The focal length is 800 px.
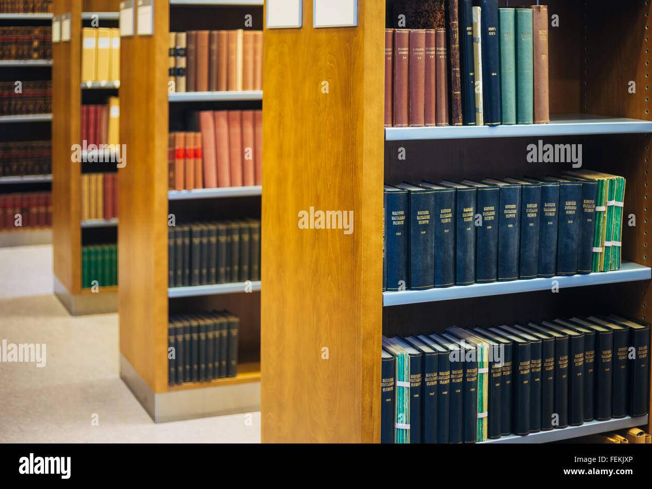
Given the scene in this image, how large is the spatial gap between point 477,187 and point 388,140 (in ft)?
1.00

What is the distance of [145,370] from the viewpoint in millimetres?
3621

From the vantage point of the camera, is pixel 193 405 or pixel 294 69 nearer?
pixel 294 69

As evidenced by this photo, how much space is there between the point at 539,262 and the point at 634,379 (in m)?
0.52

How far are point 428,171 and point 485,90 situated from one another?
0.38 meters

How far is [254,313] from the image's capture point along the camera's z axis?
155 inches

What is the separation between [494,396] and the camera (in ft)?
7.57

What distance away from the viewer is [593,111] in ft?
8.58

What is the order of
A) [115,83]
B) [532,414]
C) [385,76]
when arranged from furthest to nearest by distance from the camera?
[115,83], [532,414], [385,76]

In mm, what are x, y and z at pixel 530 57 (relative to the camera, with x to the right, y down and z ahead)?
(555, -509, 2190)

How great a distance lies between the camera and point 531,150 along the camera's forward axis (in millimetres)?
2576

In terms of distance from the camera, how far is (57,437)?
3.30 meters

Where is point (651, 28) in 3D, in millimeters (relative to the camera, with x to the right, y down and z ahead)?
(946, -626, 2336)

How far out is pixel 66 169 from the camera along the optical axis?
5.16m

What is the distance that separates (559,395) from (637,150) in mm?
777

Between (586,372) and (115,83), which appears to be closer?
(586,372)

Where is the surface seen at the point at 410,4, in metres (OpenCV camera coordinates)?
(0.22, -0.63, 2.12)

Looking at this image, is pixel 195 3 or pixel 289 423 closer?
pixel 289 423

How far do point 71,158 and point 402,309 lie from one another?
10.4 ft

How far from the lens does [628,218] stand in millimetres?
2485

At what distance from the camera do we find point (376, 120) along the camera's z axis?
1.95 meters

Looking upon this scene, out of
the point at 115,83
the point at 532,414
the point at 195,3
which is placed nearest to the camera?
the point at 532,414

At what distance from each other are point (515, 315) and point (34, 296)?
3.88 m
